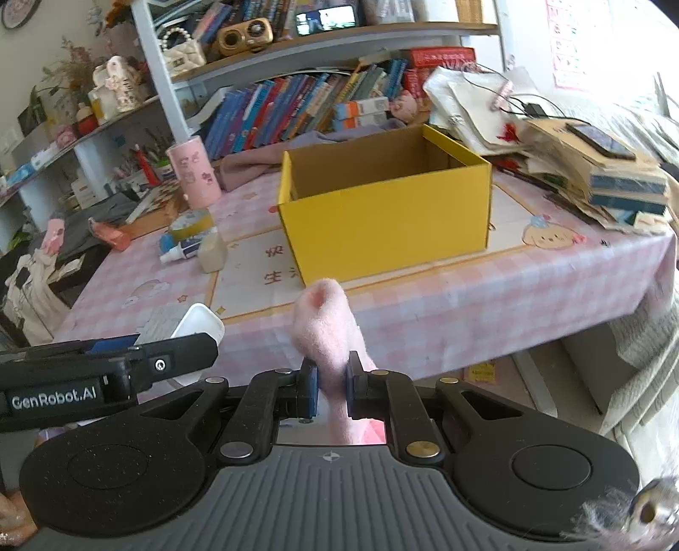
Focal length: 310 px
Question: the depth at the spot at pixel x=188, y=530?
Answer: 33 millimetres

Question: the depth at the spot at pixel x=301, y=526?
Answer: 38 millimetres

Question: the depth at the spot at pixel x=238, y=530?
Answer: 35 millimetres

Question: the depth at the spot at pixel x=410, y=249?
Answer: 361 millimetres

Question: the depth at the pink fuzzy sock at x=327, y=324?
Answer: 118 millimetres

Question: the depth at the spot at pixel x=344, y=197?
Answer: 311 millimetres

